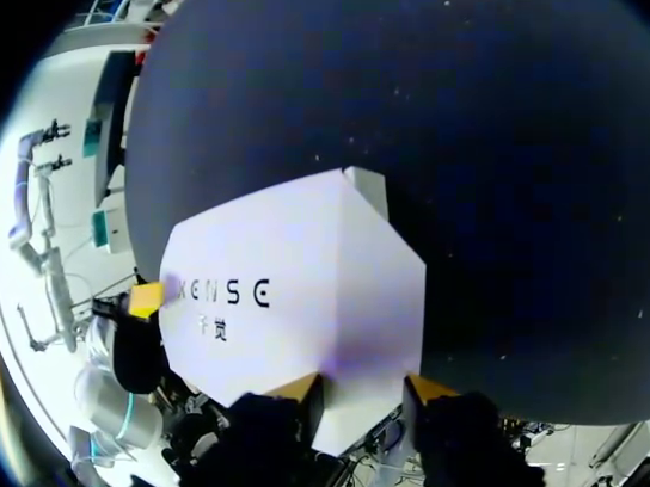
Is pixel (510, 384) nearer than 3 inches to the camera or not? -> no
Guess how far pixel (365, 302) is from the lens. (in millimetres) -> ~102 millimetres
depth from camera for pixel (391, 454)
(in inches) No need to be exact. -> ~28 inches
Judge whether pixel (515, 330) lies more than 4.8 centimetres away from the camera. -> yes
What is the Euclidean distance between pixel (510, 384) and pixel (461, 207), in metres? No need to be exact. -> ~0.12 metres
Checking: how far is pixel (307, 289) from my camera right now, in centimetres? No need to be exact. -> ~11 centimetres
